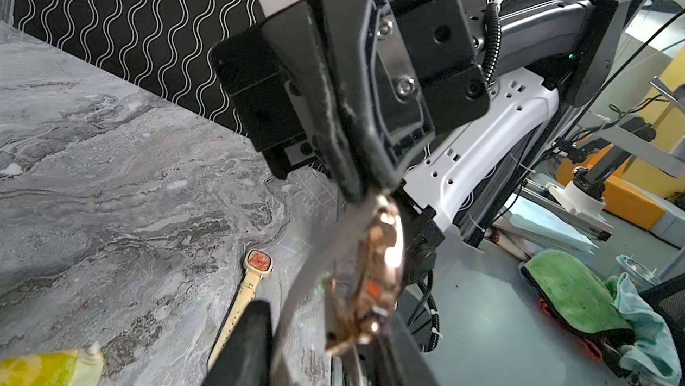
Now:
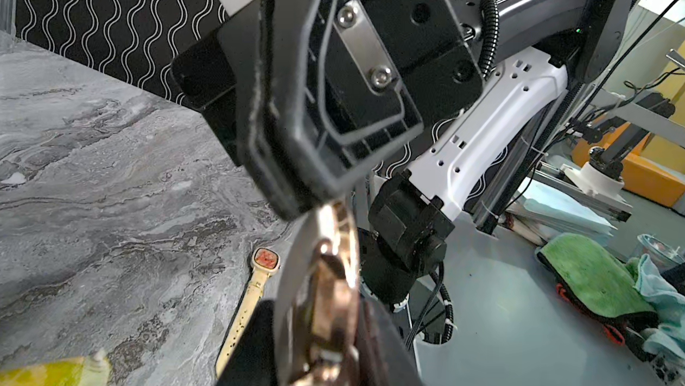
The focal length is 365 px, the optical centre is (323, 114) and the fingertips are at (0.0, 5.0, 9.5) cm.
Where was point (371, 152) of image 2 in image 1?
[403, 153]
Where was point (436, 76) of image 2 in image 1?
[450, 92]
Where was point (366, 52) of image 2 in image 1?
[394, 63]
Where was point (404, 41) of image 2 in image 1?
[424, 56]
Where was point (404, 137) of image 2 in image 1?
[422, 143]
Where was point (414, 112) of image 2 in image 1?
[429, 121]
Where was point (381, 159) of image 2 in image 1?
[408, 161]
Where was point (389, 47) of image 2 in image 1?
[413, 60]
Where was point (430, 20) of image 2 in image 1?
[450, 41]
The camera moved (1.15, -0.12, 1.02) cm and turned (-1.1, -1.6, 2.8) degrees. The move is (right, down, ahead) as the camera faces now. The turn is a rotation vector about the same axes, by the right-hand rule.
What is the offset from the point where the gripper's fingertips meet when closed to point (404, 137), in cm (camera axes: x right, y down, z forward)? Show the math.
Same point in image 1: (422, 143)
Lens distortion: small
Without the rotation = (422, 143) rotated by (1.1, 1.6, -2.8) degrees = (434, 131)
Shift in x = 434 − 404 = 30 px
Pixels from centre = 434 − 323 = 111 px
Depth = (focal length × move right − pixels from centre × move ahead) / shift = (365 × 1.15 − 111 × 1.02) / 30 = (419.75 − 113.22) / 30 = 306.53 / 30 = 10.2 cm
Right of the camera = (x − centre x) × depth / focal length = (404 − 323) × 10.2 / 365 = 2.3 cm
Down from the camera = (y − centre y) × depth / focal length = (137 − 114) × 10.2 / 365 = 0.6 cm
From the fingertips = (right, down, depth) − fingertips = (2.3, 0.6, 10.2) − (0.0, 5.0, 9.5) = (2.3, -4.4, 0.7) cm
If I closed now, would that point be between the fingertips? no
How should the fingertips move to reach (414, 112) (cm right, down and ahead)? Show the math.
Same point in image 1: (429, 121)
Lens distortion: small
Without the rotation = (429, 121) rotated by (1.1, 1.6, -2.8) degrees = (440, 109)
Shift in x = 440 − 414 = 26 px
Pixels from centre = 440 − 323 = 117 px
Depth = (focal length × move right − pixels from centre × move ahead) / shift = (365 × 1.15 − 117 × 1.02) / 26 = (419.75 − 119.34) / 26 = 300.41 / 26 = 11.6 cm
Right of the camera = (x − centre x) × depth / focal length = (414 − 323) × 11.6 / 365 = 2.9 cm
Down from the camera = (y − centre y) × depth / focal length = (112 − 114) × 11.6 / 365 = -0.1 cm
From the fingertips = (right, down, depth) − fingertips = (2.9, -0.1, 11.6) − (0.0, 5.0, 9.5) = (2.9, -5.1, 2.1) cm
If I closed now, would that point be between the fingertips? no
